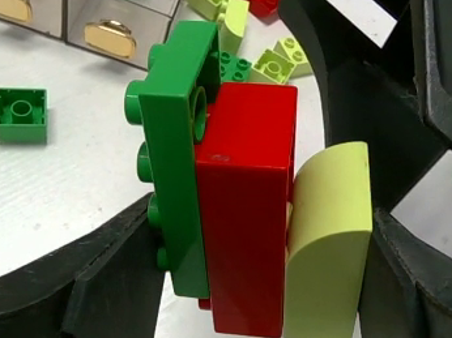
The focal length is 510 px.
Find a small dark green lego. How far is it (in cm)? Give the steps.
Location: (20, 118)
Opposite edges: (20, 89), (20, 142)
Size in pixels = 142 − 89 = 53 px
True size ≈ 3.8 cm
Depth = focal length × true size ÷ size in pixels = 510 × 3.8 ÷ 53 = 36.6 cm
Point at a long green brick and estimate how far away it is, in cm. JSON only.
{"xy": [182, 63], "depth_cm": 10.3}
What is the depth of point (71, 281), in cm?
8.3
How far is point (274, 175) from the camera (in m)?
0.10
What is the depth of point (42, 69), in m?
0.40
